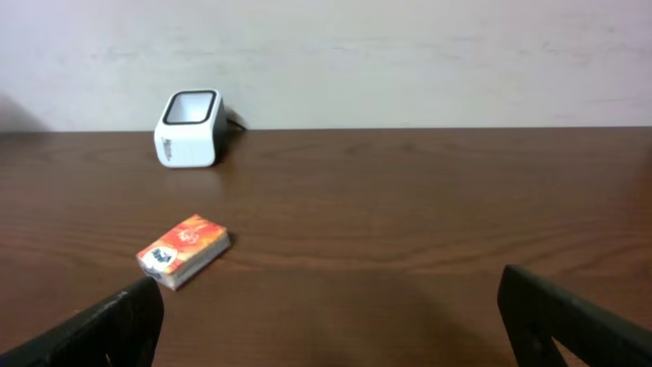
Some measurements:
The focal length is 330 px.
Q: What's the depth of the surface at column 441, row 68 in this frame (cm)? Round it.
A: 54 cm
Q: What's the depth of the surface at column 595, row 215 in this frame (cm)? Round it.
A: 37 cm
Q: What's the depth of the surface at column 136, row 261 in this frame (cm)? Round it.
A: 33 cm
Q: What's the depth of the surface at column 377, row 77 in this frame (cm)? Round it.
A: 56 cm
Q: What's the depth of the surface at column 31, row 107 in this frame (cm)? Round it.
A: 63 cm
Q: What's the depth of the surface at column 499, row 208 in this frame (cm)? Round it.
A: 39 cm
